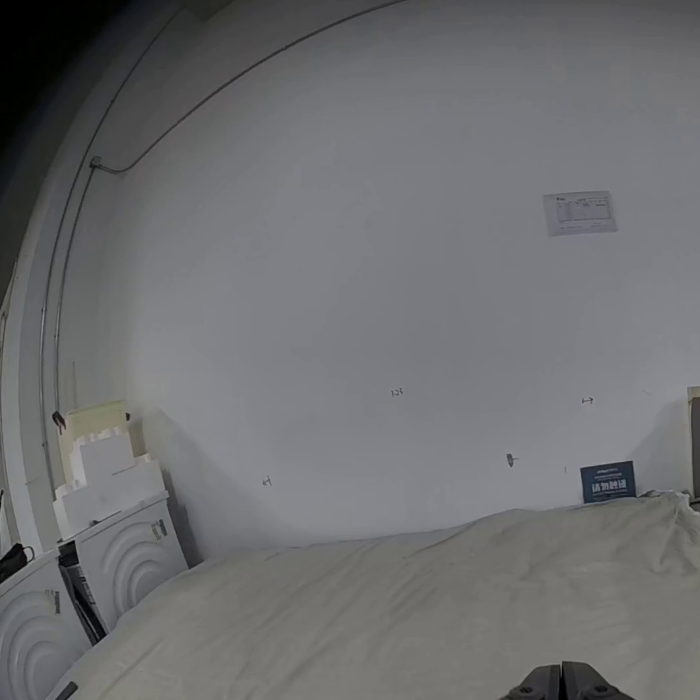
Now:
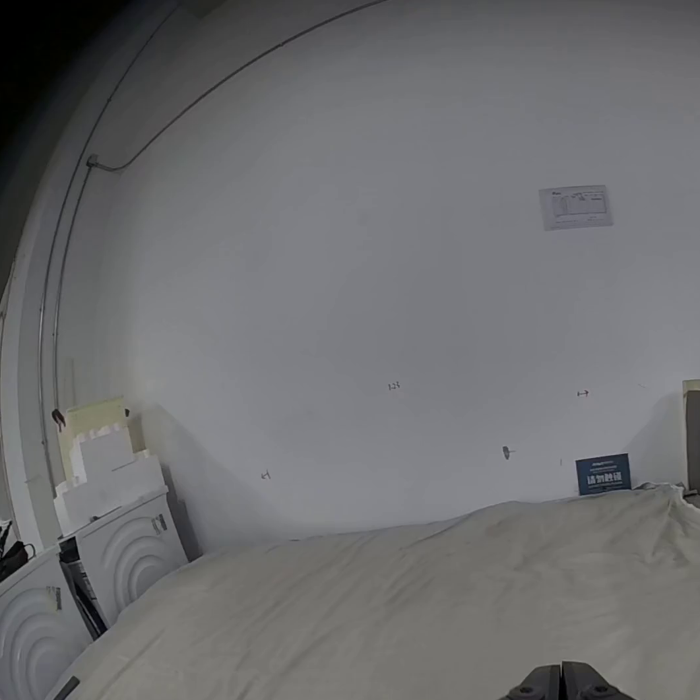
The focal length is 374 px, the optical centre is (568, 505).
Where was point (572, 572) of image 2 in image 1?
[580, 582]
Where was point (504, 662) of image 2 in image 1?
[512, 674]
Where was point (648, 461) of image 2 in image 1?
[653, 468]
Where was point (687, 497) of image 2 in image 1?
[693, 504]
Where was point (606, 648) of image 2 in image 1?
[617, 658]
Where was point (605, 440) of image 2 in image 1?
[610, 448]
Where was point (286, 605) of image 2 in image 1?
[287, 614]
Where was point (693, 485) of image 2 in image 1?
[698, 492]
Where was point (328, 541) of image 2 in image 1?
[330, 549]
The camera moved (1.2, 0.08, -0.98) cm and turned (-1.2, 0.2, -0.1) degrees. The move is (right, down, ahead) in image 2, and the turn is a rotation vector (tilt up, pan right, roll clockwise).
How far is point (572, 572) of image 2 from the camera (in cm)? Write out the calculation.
Match in image 1: (580, 582)
Lens distortion: small
Without the rotation = (580, 582) rotated by (1.2, -0.2, 0.1) degrees = (579, 574)
Shift in x = 579 - 572 = 7 px, too small to triangulate
Depth by eye ≈ 74.2 cm
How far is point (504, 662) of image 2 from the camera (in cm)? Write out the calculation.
Match in image 1: (512, 674)
Lens distortion: too large to triangulate
Depth by eye ≈ 52.7 cm
